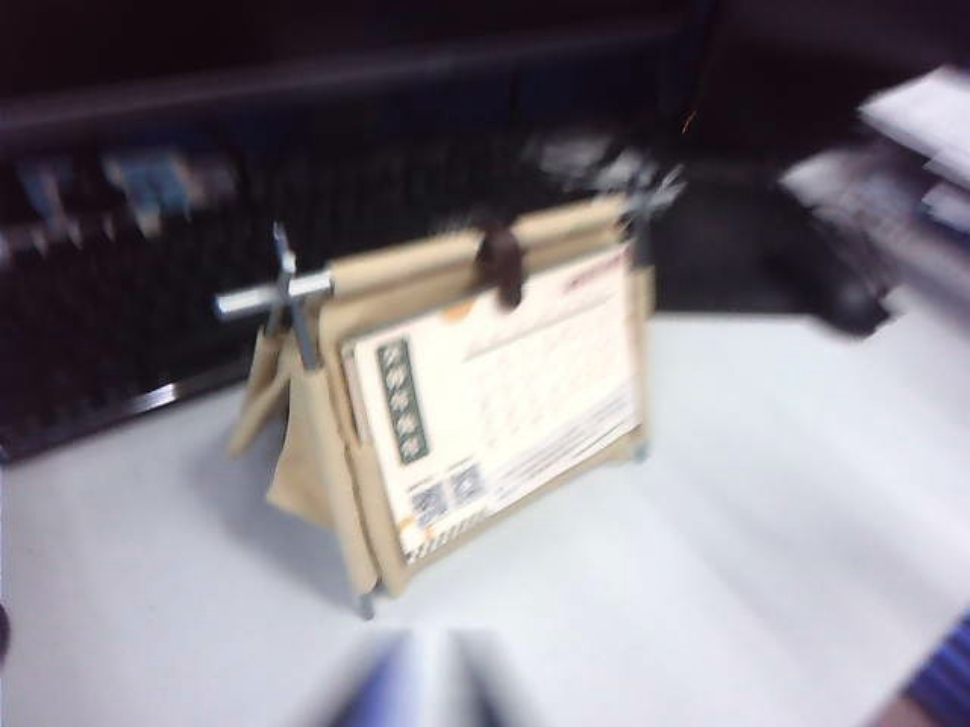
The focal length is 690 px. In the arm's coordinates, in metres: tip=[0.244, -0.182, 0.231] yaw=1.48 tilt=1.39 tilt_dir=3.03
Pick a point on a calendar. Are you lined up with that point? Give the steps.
Calendar: at (311, 471)
Spot straight below the gripper: below the image
Offset right in the image ≈ -0.056 m
Offset up in the image ≈ 0.153 m
Image right, in the arm's axes = (cos(yaw), sin(yaw)) = (cos(1.48), sin(1.48)) = (0.091, 0.996)
Image up, in the arm's axes = (-sin(yaw), cos(yaw)) = (-0.996, 0.091)
Move = offset right * image right + offset up * image up = -0.056 * (0.091, 0.996) + 0.153 * (-0.996, 0.091) = (-0.157, -0.042) m
New position = tip + move = (0.244, -0.182) + (-0.157, -0.042) = (0.087, -0.224) m
Distance to move = sqrt((-0.157)^2 + (-0.042)^2) = 0.163 m
Lined up (within 0.02 m)? 0.163 >= 0.02, so no
